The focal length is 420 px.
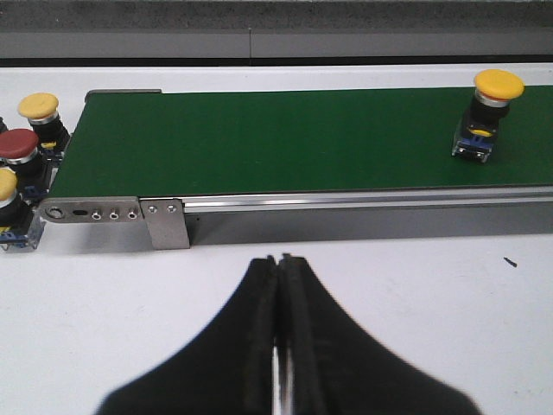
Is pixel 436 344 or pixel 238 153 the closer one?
pixel 436 344

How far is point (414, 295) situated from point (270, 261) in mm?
290

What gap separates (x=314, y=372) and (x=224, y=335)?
19 millimetres

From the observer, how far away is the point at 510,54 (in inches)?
25.09

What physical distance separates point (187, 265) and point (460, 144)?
0.268 meters

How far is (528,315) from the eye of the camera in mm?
361

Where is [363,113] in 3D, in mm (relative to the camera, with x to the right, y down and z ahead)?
(88, -76, 435)

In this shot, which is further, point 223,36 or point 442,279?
point 223,36

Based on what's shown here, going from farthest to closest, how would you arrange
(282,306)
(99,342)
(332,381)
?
(99,342) → (282,306) → (332,381)

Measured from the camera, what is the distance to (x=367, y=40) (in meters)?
0.604

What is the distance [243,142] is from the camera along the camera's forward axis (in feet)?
1.318

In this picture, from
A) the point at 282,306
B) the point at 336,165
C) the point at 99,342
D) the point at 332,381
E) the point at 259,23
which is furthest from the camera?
the point at 259,23

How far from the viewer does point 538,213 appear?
44.0 cm

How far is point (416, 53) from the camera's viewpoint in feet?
2.057

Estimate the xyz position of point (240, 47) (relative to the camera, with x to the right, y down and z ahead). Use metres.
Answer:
(-0.052, -0.201, 0.604)

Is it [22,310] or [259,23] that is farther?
[259,23]

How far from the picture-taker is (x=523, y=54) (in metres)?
0.637

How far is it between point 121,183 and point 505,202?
1.100ft

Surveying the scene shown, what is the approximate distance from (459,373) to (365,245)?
0.130 meters

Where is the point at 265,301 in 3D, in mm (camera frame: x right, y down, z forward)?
(-3, 25, 93)

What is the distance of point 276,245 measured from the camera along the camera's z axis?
404 mm

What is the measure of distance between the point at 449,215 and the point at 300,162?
0.172 meters

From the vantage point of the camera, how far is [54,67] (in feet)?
1.983
